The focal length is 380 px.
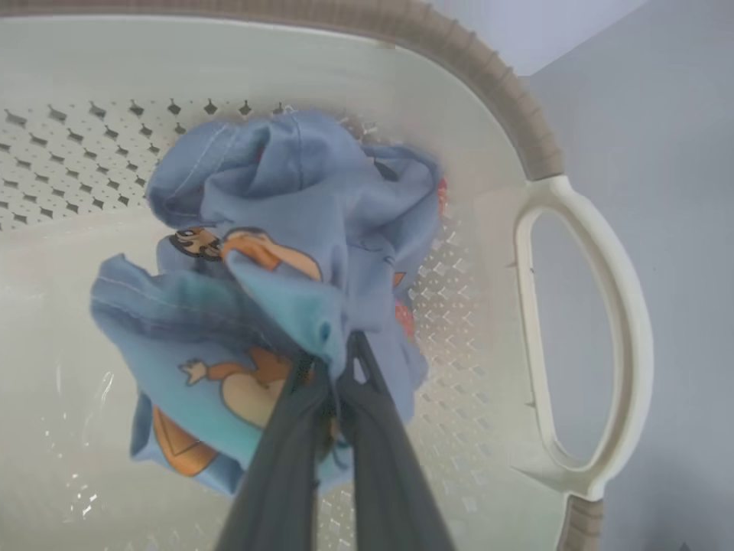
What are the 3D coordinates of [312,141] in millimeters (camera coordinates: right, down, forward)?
(-17, -41, 116)

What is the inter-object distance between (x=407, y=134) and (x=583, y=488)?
14.1 centimetres

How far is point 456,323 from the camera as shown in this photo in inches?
6.64

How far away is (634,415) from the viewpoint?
11.7 centimetres

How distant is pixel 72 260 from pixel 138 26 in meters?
0.16

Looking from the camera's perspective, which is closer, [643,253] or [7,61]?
[7,61]

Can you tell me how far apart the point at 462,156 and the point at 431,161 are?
0.042 ft

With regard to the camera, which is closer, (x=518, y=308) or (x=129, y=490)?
(x=518, y=308)

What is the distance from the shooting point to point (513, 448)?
0.495 feet

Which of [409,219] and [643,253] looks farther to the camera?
[643,253]

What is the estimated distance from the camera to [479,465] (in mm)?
163

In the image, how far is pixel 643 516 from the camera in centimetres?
36.0

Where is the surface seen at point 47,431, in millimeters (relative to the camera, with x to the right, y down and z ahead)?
(-175, 86, 193)

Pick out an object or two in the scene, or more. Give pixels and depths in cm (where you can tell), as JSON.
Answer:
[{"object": "basket", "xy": [468, 61], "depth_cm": 11.1}, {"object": "clothes", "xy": [270, 253]}]

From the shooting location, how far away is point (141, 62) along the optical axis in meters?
0.11

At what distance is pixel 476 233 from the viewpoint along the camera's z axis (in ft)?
0.49

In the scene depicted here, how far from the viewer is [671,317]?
0.38 m

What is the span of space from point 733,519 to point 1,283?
0.66 metres
